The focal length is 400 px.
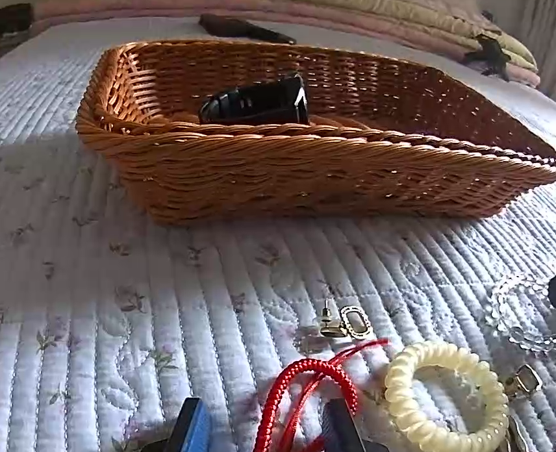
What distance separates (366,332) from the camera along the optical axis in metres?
0.156

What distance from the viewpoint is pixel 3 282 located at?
148 mm

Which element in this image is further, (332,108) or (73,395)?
(332,108)

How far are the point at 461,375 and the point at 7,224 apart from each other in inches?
9.16

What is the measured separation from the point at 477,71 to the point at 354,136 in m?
1.248

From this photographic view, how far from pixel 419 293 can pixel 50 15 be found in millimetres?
1153

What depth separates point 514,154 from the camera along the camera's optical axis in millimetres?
195

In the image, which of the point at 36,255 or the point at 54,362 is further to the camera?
the point at 36,255

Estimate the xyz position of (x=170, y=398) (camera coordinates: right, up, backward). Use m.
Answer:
(-0.036, -0.056, -0.120)

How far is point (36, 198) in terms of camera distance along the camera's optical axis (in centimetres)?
20.1

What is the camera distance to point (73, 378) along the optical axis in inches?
4.67

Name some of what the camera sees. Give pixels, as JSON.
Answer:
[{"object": "red cord bracelet", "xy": [310, 381]}]

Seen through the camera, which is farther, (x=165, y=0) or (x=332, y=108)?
(x=165, y=0)

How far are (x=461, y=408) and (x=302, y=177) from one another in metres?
0.119

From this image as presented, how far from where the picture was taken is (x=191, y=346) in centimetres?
13.9

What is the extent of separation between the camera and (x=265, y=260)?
0.184 meters

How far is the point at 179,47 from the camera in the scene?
0.276m

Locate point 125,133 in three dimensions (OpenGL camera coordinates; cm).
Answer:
(-5.6, 3.6, -14.0)
